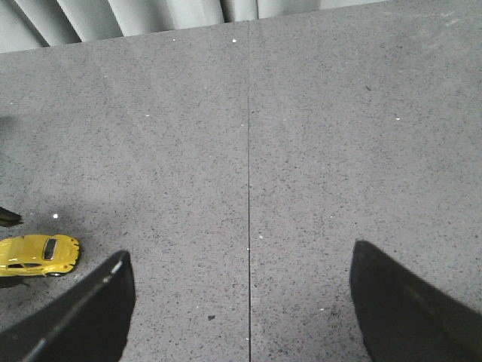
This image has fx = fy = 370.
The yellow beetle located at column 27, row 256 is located 386 millimetres from the end effector's fingertips.
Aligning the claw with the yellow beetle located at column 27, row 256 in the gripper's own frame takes 239 millimetres left and 162 millimetres down.
